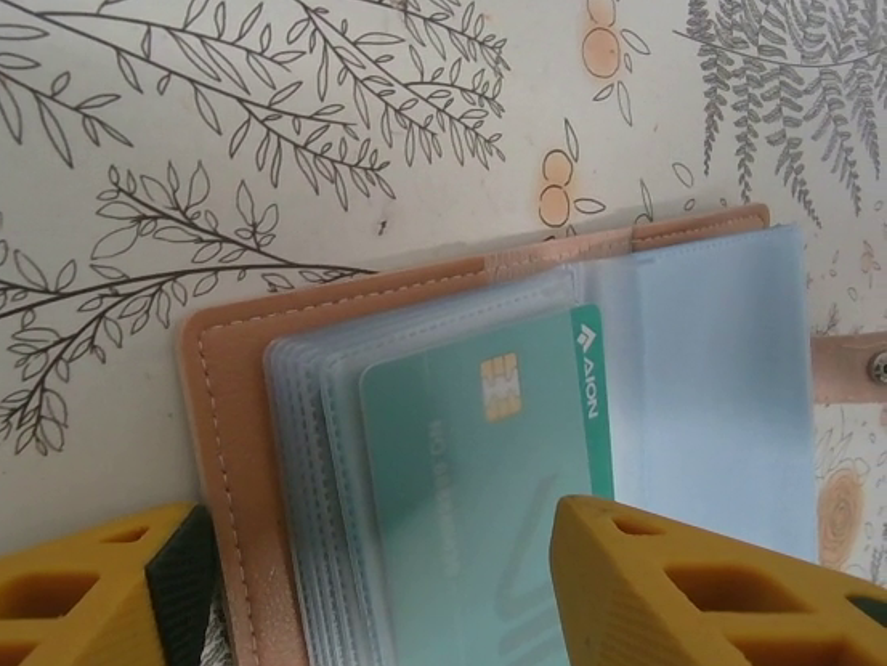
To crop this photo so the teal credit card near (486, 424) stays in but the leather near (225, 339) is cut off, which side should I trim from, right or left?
Left
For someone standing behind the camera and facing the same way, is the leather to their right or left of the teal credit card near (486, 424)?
Left
